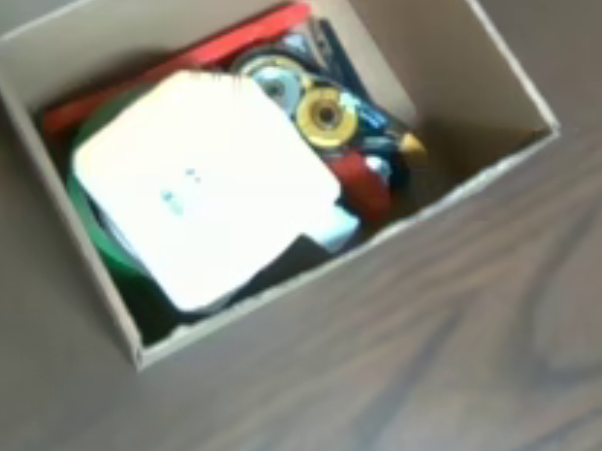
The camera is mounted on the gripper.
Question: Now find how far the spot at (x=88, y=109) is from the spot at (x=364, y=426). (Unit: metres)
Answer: 0.20 m.

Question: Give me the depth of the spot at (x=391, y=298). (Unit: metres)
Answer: 0.47 m.

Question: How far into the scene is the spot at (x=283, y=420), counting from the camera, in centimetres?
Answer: 45 cm.

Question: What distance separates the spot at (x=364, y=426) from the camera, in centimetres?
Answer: 46 cm.

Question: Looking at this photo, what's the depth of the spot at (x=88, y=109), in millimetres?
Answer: 436 mm.

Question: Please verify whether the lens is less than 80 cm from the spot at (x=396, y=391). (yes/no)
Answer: Yes.

